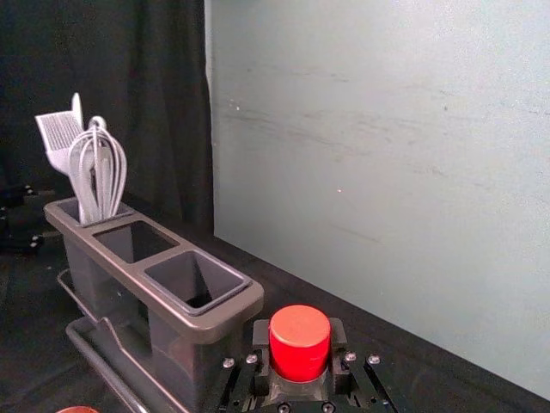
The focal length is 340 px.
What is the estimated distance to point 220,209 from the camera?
105.4cm

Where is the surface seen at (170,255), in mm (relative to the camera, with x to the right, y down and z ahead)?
(-79, 37, 257)

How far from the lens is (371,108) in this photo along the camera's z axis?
684 millimetres

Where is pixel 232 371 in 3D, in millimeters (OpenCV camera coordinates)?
(-16, 64, 131)

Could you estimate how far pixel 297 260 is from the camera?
91.7 cm

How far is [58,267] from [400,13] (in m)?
0.708

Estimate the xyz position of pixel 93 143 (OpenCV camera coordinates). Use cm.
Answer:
(-15.5, -5.5, 28.8)

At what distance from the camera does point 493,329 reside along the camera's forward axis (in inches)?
25.84

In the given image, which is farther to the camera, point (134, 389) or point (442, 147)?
point (442, 147)

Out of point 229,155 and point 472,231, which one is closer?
point 472,231

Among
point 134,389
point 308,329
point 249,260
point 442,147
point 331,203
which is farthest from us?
point 331,203

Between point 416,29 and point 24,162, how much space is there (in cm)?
88.2

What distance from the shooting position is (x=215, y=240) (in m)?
0.600

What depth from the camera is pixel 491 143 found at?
57.6 cm

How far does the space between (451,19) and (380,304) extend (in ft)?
1.950

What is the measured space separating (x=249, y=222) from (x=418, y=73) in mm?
580

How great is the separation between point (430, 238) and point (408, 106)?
0.267 meters

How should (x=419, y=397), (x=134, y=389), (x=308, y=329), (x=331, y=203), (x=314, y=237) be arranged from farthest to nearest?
1. (x=314, y=237)
2. (x=331, y=203)
3. (x=419, y=397)
4. (x=134, y=389)
5. (x=308, y=329)

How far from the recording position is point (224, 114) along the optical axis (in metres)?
0.931

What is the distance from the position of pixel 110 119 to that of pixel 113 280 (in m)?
0.657

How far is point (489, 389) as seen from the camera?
0.360 meters

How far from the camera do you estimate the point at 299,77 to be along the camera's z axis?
30.00 inches
